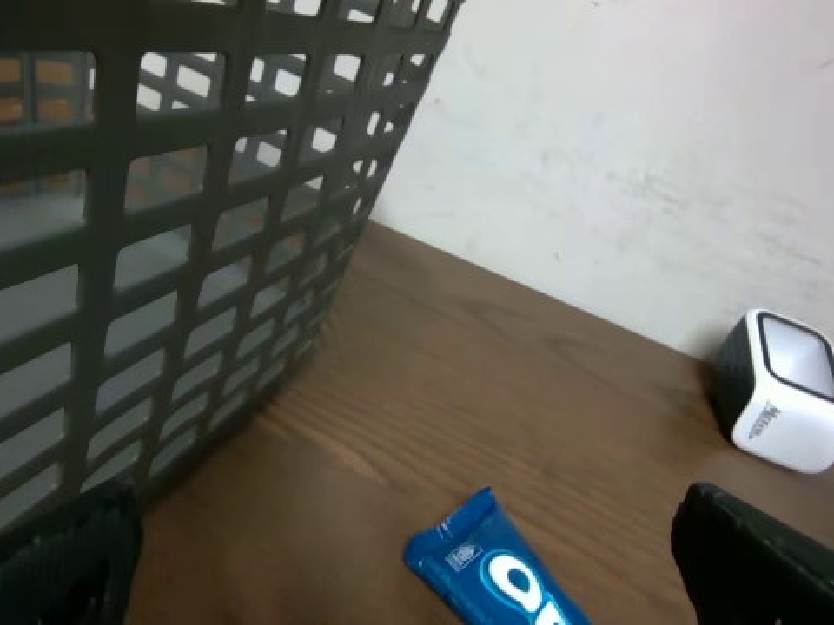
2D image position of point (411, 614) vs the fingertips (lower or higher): Lower.
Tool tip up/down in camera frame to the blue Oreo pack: Down.
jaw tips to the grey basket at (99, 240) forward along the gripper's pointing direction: 4.9 cm.
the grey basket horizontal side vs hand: Left.
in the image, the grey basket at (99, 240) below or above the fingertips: Above.
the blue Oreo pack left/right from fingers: Right 3.4 cm.
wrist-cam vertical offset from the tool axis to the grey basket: Up 3.2 cm.
